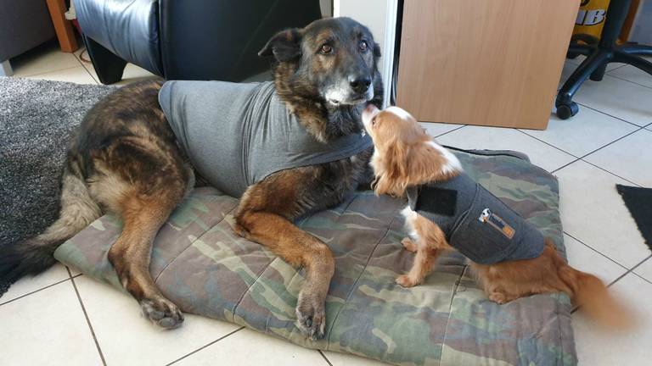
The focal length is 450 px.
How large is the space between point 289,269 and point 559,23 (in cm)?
186

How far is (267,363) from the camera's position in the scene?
132 cm

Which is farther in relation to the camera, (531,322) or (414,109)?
(414,109)

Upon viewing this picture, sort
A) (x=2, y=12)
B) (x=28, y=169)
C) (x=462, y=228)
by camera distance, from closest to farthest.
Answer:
1. (x=462, y=228)
2. (x=28, y=169)
3. (x=2, y=12)

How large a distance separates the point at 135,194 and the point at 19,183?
77 centimetres

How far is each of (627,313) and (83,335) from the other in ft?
5.30

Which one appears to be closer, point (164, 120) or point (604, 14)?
point (164, 120)

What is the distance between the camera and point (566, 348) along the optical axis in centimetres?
122

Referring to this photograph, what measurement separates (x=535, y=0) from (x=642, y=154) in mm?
973

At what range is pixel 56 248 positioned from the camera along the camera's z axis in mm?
1620

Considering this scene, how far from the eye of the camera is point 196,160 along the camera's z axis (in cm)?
186

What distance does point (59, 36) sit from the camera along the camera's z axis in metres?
3.61

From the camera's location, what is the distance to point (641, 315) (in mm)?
1429

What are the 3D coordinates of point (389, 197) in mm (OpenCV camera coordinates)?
(266, 62, 1901)

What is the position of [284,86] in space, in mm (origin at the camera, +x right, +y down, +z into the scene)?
(-153, -357, 1677)

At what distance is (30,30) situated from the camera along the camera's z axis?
3.37 metres

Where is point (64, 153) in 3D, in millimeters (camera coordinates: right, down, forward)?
(-1299, -145, 2244)

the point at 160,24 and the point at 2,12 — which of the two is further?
the point at 2,12

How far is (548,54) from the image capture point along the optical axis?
7.75 ft

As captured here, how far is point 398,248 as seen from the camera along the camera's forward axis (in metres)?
1.64

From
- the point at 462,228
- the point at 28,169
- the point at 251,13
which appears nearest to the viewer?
the point at 462,228

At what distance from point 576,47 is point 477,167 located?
5.14 feet

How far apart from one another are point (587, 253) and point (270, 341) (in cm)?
122
